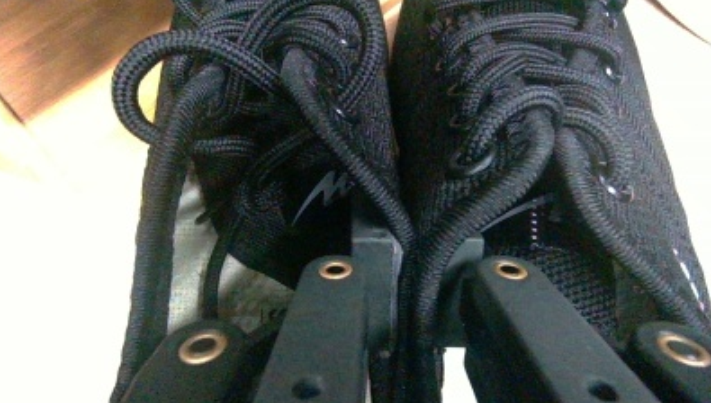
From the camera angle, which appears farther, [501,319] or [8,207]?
[8,207]

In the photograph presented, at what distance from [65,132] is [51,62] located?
4.6 cm

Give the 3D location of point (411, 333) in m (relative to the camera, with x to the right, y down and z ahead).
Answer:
(0.012, 0.028, 0.083)

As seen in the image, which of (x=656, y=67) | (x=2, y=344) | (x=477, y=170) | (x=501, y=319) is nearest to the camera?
(x=501, y=319)

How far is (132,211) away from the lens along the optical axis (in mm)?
196

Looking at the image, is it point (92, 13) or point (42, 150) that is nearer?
point (42, 150)

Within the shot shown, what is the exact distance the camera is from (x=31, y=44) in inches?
8.70

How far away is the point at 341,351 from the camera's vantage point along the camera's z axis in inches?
2.17

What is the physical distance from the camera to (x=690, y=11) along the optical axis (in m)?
0.23

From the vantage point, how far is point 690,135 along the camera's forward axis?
8.42 inches

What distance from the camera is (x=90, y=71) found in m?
0.22

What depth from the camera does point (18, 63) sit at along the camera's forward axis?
21.7 centimetres

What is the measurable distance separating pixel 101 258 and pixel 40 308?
0.03m

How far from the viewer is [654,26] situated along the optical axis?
0.772ft

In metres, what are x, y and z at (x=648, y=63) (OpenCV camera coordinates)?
(0.176, -0.083, 0.227)

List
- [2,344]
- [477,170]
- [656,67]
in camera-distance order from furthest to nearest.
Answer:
1. [656,67]
2. [2,344]
3. [477,170]

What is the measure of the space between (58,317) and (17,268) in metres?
0.03

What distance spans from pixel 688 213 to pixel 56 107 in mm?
340

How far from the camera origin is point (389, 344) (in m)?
0.08

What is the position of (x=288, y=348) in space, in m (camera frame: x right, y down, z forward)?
(-0.009, 0.021, 0.056)

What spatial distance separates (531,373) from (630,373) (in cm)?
1.2

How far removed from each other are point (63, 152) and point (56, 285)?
0.07m
